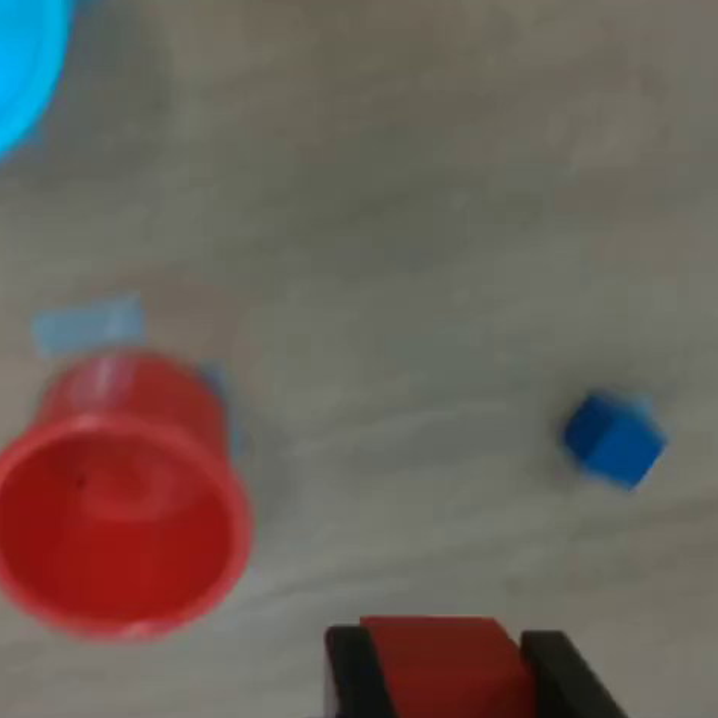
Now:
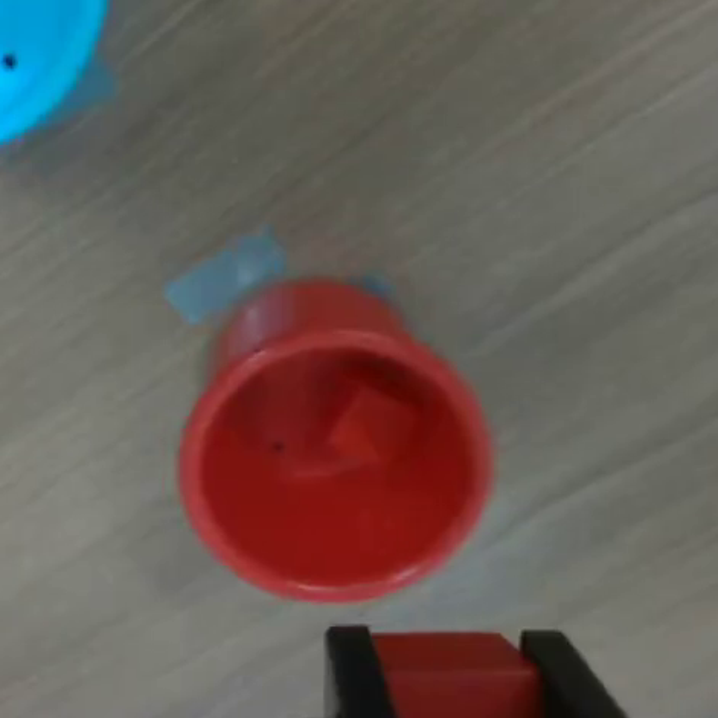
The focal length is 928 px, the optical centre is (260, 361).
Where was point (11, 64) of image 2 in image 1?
out of view
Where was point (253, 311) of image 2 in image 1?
[98, 368]
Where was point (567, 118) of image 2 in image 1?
[408, 300]
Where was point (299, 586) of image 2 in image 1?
[51, 618]
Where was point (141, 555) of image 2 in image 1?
out of view
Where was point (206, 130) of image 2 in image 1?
[109, 202]
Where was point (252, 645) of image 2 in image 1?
[2, 643]
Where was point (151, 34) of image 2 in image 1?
[87, 108]
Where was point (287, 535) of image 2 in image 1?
[59, 568]
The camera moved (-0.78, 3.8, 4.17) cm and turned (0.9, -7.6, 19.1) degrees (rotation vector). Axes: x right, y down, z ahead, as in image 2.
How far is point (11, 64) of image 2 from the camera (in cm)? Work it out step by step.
In image 1: out of view, so can't triangulate
Estimated depth: about 29.8 cm
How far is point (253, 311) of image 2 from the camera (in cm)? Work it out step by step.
In image 1: (98, 368)
Lens distortion: small
Corrected for the turn = (98, 368) rotated by (-0.9, 7.6, -19.1) degrees = (234, 414)
Disparity in y = 414 - 311 = 103 px
Pixels from centre = 414 - 361 = 53 px
Depth = (focal length * move down - pixels from centre * move ahead) / disparity = (928 * 3.8 - 53 * 4.17) / 103 = (3526.4 - 221.01) / 103 = 3305.39 / 103 = 32.1 cm
